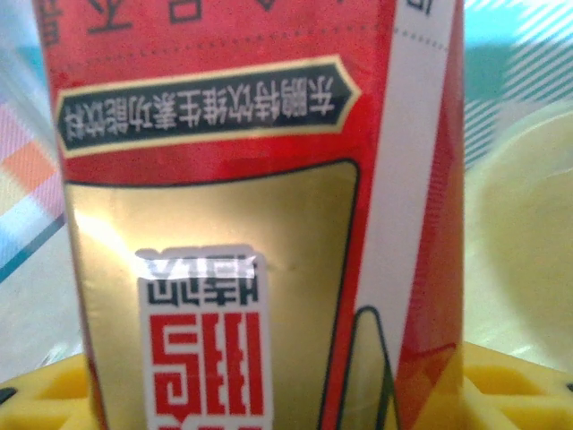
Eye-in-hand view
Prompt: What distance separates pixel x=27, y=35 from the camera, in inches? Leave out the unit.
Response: 23.2

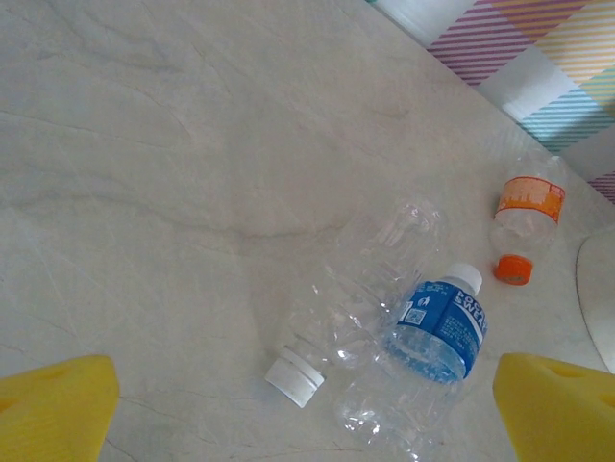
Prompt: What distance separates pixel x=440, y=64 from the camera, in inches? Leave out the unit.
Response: 18.4

